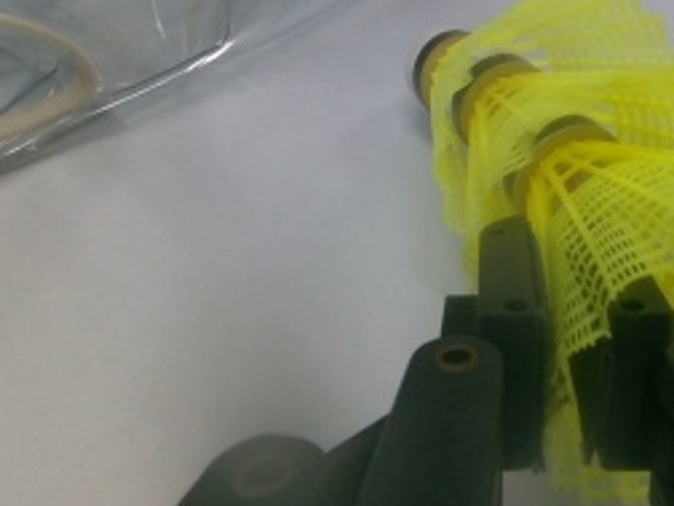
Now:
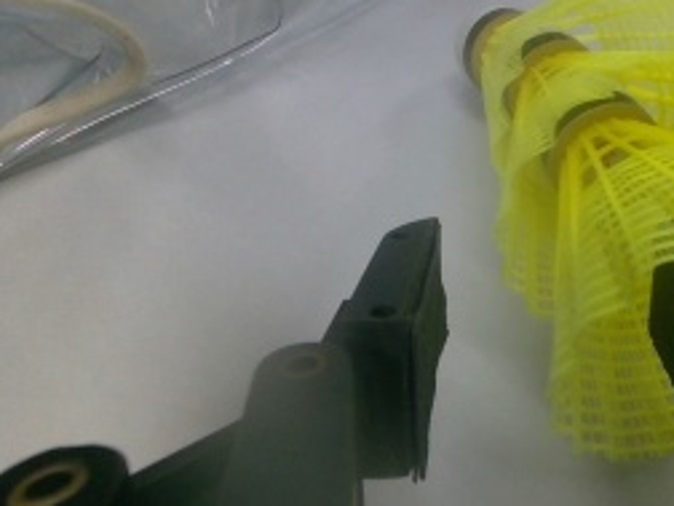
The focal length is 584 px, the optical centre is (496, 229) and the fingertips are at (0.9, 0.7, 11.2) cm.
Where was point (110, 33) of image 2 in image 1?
[59, 49]
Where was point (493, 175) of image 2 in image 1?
[434, 193]
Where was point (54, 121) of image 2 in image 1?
[5, 135]
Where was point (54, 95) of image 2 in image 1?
[8, 109]
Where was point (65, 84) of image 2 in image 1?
[20, 97]
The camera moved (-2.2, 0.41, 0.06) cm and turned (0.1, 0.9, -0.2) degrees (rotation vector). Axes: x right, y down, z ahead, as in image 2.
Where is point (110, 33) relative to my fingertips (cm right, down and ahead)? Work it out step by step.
Match in image 1: (59, 49)
Lens distortion: small
With the camera's turn undone = (59, 49) rotated by (-0.1, -0.9, 0.2) degrees = (45, 46)
Disparity in x = 45 - 110 = -65 px
Pixels from centre = 45 - 496 = -451 px
Depth = (focal length * move right - pixels from centre * move ahead) / disparity = (584 * (-2.2) - (-451) * 0.06) / (-65) = (-1284.8 - (-27.06)) / (-65) = -1257.74 / (-65) = 19.3 cm
Right of the camera = (x - centre x) * depth / focal length = (110 - 496) * 19.3 / 584 = -12.8 cm
Down from the camera = (y - centre y) * depth / focal length = (33 - 229) * 19.3 / 584 = -6.5 cm
From the fingertips = (right, down, depth) - fingertips = (-12.8, -6.5, 19.3) - (0.9, 0.7, 11.2) = (-13.7, -7.2, 8.1) cm
Would closing now pinch that exact spot? no
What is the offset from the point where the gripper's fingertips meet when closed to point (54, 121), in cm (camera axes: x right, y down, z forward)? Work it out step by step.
Match in image 1: (5, 135)
Lens distortion: small
With the camera's turn undone = (5, 135) rotated by (-0.1, -0.9, 0.2) degrees = (-10, 133)
Disparity in x = -10 - 54 = -64 px
Pixels from centre = -10 - 496 = -506 px
Depth = (focal length * move right - pixels from centre * move ahead) / disparity = (584 * (-2.2) - (-506) * 0.06) / (-64) = (-1284.8 - (-30.36)) / (-64) = -1254.44 / (-64) = 19.6 cm
Right of the camera = (x - centre x) * depth / focal length = (54 - 496) * 19.6 / 584 = -14.8 cm
Down from the camera = (y - centre y) * depth / focal length = (121 - 229) * 19.6 / 584 = -3.6 cm
From the fingertips = (right, down, depth) - fingertips = (-14.8, -3.6, 19.6) - (0.9, 0.7, 11.2) = (-15.7, -4.3, 8.4) cm
Would closing now pinch that exact spot? no
